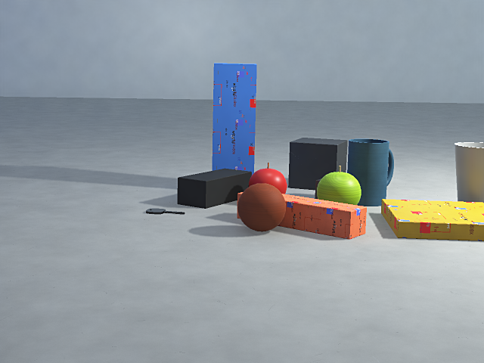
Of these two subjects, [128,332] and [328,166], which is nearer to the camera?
[128,332]

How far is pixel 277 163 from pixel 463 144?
0.558m

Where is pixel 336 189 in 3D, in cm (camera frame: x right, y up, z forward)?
(14.5, -1.2, 109.3)

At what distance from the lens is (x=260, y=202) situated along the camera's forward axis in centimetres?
95.4

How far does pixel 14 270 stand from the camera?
78.0 centimetres

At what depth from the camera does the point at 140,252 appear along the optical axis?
33.97 inches

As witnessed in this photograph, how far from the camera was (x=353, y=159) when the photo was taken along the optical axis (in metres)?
1.184

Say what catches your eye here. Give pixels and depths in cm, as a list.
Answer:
- box (323, 217): 97.5 cm

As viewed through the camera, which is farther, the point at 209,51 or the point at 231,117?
the point at 209,51

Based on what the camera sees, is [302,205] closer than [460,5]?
Yes

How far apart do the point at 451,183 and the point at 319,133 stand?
3.327 feet

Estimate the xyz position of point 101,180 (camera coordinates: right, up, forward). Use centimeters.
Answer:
(-27.0, 0.2, 137.7)

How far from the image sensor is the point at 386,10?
4.607 meters

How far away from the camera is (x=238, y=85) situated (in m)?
1.251

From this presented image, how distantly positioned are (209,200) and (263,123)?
1.662 metres

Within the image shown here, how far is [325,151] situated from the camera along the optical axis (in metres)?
1.307

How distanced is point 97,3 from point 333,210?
3.621 metres

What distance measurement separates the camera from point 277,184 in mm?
1156
